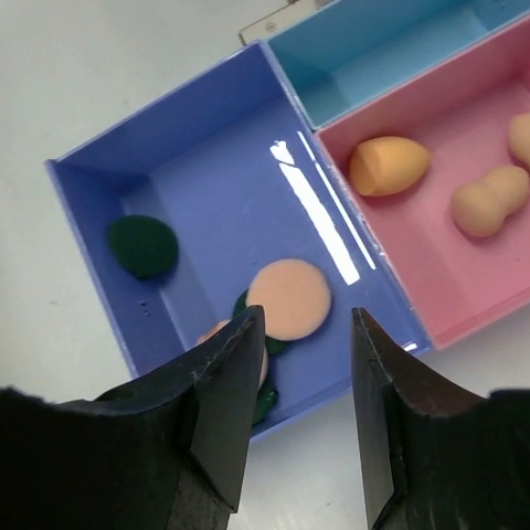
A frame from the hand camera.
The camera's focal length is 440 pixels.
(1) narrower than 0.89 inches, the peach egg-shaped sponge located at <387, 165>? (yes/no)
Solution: no
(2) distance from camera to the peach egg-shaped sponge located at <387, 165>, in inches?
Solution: 11.4 inches
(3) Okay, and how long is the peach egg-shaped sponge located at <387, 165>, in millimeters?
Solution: 56 millimeters
